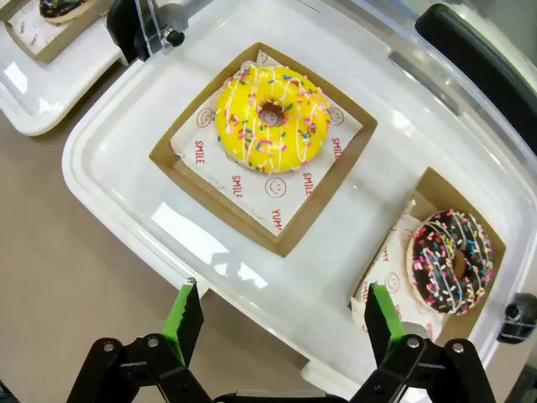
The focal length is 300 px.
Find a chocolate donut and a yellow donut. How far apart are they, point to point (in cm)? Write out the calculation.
Chocolate donut: pixel (450, 231), depth ~ 22.9 cm
Yellow donut: pixel (278, 143), depth ~ 22.8 cm
Offset in the image plane ~ 16.3 cm
Depth offset = 22.9 - 22.8 = 0.1 cm
Total distance = sqrt(offset in the image plane**2 + depth offset**2) = sqrt(16.3**2 + 0.1**2) = 16.3 cm
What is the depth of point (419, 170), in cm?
27.5
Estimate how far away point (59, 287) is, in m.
0.226
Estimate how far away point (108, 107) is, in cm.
23.1
